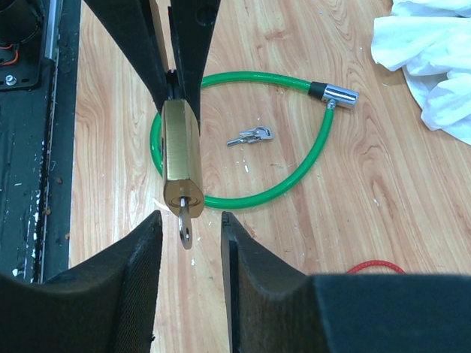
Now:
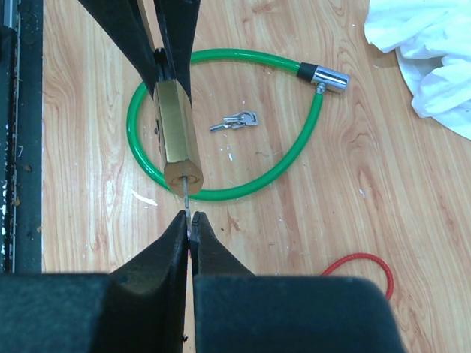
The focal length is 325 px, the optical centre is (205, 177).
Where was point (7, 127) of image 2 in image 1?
[43, 143]
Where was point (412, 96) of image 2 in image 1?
[420, 110]
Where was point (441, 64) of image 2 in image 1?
[446, 78]
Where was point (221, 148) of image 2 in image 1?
[237, 160]
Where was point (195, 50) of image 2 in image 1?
[212, 73]
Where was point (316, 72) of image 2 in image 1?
[326, 90]
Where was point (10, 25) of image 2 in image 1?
[50, 57]
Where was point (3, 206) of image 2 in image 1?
[36, 214]
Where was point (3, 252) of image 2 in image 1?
[34, 256]
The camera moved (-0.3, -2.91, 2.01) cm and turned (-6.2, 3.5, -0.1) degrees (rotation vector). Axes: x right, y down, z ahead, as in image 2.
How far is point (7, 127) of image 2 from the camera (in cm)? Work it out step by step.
In image 1: (43, 143)
Lens distortion: small
Without the rotation = (43, 143) rotated by (6.2, -3.5, 0.1) degrees = (14, 105)
Disparity in y = 105 - 127 = -22 px
Pixels from centre = 105 - 177 = -72 px
Depth = (focal length * move down - pixels from centre * move ahead) / disparity = (325 * (-2.91) - (-72) * 2.01) / (-22) = (-945.75 - (-144.72)) / (-22) = -801.03 / (-22) = 36.4 cm
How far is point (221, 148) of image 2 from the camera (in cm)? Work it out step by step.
In image 1: (237, 160)
Lens distortion: small
Without the rotation = (237, 160) rotated by (6.2, -3.5, 0.1) degrees = (217, 125)
Disparity in y = 125 - 148 = -23 px
Pixels from centre = 125 - 177 = -52 px
Depth = (focal length * move down - pixels from centre * move ahead) / disparity = (325 * (-2.91) - (-52) * 2.01) / (-23) = (-945.75 - (-104.52)) / (-23) = -841.23 / (-23) = 36.6 cm
